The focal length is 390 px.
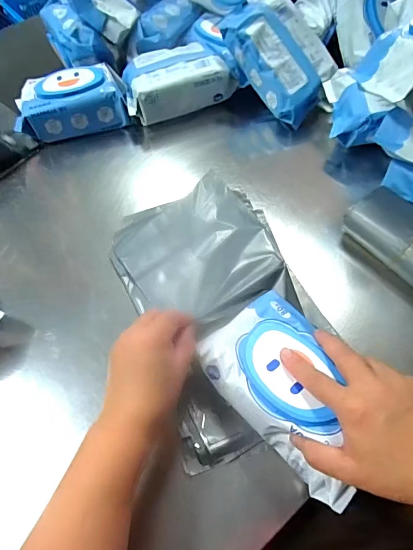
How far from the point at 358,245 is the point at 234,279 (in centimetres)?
17.8

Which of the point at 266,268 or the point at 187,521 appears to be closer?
the point at 187,521

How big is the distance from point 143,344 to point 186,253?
18.5 centimetres

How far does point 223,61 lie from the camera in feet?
2.090

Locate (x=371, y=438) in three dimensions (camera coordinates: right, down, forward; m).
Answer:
(0.120, 0.119, 0.285)

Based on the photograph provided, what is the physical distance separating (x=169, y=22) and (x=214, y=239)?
431mm

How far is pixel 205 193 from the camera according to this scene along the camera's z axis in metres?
0.536

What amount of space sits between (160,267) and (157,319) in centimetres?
14.9

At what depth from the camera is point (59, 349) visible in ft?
1.543

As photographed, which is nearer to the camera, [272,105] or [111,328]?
[111,328]

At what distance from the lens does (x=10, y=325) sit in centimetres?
49.6

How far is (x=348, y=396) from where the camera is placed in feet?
1.007

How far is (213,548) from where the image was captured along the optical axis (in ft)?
1.164

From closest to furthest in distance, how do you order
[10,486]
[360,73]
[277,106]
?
[10,486] < [360,73] < [277,106]

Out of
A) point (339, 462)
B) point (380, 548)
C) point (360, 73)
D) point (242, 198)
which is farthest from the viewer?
point (242, 198)

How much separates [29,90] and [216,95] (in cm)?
30.7

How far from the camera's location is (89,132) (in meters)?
0.663

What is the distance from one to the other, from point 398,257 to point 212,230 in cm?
22.8

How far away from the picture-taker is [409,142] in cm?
45.0

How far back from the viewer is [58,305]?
19.94 inches

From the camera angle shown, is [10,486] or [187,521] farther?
[10,486]

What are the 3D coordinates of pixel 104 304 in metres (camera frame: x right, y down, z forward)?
(-0.131, 0.037, 0.500)

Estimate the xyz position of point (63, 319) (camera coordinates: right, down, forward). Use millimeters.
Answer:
(-181, 56, 495)
